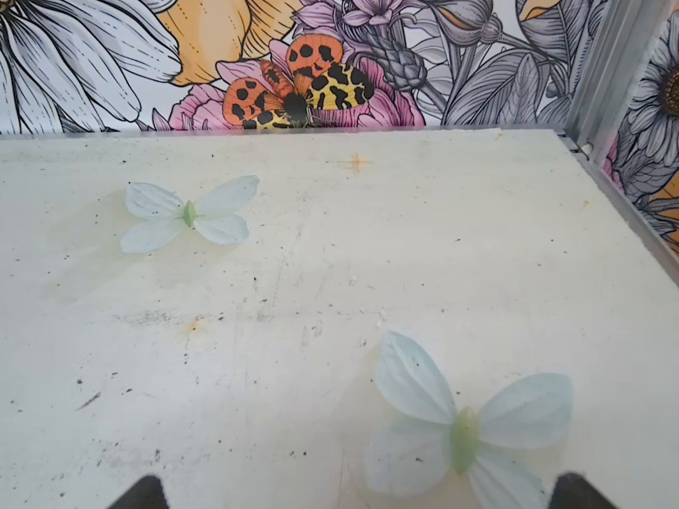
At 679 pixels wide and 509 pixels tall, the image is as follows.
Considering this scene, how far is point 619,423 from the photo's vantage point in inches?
8.08

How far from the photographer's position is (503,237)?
30.3cm

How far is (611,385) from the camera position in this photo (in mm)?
220

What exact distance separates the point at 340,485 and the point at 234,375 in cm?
7.7

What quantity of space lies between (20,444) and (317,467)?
13.9cm

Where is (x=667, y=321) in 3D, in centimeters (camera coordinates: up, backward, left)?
(-3.9, -24.9, -20.2)

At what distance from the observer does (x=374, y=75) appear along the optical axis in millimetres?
424

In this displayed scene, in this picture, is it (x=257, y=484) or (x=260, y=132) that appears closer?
(x=257, y=484)

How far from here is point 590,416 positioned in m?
0.208

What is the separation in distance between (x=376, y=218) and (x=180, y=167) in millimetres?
178

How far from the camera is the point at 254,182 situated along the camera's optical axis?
0.353 meters

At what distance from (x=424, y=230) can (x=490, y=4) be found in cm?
22.7

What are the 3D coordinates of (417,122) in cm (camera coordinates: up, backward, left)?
(13.5, -45.8, -8.7)

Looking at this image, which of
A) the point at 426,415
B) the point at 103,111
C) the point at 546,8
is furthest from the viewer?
the point at 103,111

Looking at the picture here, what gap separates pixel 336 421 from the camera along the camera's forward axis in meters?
0.208

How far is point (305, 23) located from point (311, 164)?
127mm

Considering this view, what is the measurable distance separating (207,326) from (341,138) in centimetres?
22.5

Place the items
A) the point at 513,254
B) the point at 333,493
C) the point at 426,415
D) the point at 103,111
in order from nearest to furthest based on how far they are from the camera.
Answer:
1. the point at 333,493
2. the point at 426,415
3. the point at 513,254
4. the point at 103,111

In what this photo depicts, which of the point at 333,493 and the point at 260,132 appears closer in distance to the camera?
the point at 333,493

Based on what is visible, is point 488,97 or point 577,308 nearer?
point 577,308

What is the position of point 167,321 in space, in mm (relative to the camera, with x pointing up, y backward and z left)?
(-37, -253, 101)

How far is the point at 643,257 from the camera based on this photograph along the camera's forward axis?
0.287 meters

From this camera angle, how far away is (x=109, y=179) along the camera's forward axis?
35.9 cm
